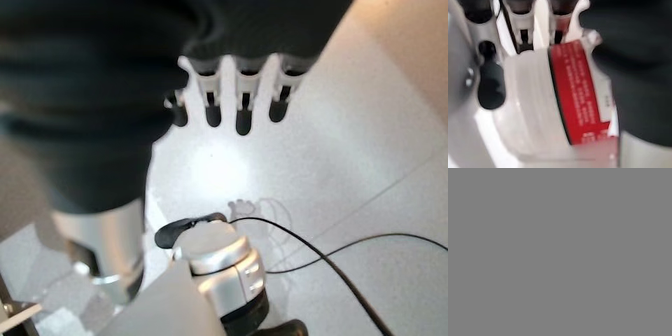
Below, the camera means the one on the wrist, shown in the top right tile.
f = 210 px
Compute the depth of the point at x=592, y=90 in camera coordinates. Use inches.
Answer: Its depth is about 4.6 in.
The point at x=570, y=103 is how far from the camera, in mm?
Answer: Maybe 118 mm.
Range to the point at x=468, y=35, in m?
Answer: That's 0.130 m.
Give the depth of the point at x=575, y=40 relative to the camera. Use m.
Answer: I'd estimate 0.134 m.
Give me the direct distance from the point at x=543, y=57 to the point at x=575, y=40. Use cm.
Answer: Best guess: 2.3 cm.
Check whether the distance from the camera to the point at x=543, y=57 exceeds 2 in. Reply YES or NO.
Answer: YES
